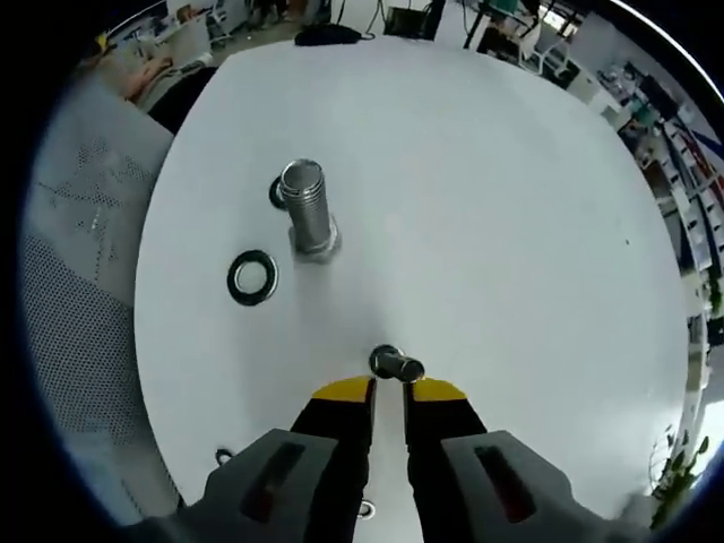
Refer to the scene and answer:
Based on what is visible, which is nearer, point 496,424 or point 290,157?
point 496,424

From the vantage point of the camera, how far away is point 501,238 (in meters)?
0.173

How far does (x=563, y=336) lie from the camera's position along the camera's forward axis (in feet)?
0.514

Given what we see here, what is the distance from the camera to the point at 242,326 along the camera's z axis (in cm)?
12.9

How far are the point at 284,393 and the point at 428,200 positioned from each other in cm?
16.4

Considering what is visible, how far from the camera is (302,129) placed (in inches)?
7.12

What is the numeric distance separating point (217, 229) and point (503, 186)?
0.244 metres

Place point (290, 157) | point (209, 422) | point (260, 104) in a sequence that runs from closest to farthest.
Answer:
point (209, 422) → point (290, 157) → point (260, 104)

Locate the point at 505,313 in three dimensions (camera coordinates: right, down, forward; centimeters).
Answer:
(9.2, 3.0, 15.5)

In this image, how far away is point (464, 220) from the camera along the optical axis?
0.564ft

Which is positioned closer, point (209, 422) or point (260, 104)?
point (209, 422)

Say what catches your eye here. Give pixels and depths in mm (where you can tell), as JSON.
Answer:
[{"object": "short threaded stud", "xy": [308, 206], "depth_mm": 96}, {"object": "mesh chair", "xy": [79, 294]}, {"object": "white table", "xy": [487, 204], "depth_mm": 181}, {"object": "small metal washer", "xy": [367, 510]}]

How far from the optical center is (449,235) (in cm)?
16.6

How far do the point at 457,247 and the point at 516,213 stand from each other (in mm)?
78

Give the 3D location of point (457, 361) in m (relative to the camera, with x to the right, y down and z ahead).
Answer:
(0.051, 0.057, 0.140)

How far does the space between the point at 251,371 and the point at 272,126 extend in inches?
8.18

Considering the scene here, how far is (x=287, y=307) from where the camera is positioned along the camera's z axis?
137 mm

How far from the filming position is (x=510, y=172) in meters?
0.200
